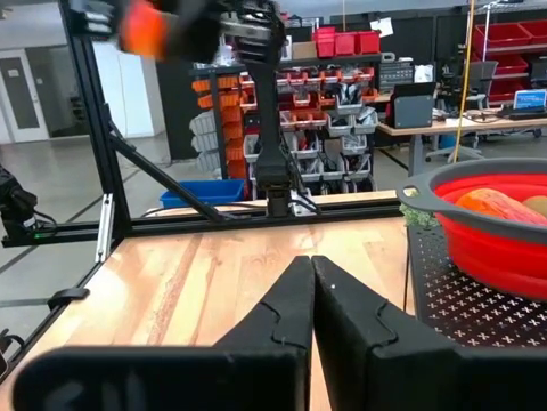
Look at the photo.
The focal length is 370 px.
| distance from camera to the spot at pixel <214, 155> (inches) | 133.9 |
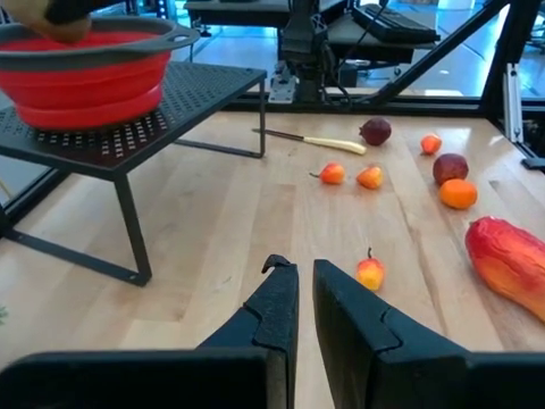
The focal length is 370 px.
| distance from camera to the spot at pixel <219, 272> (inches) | 15.0 |
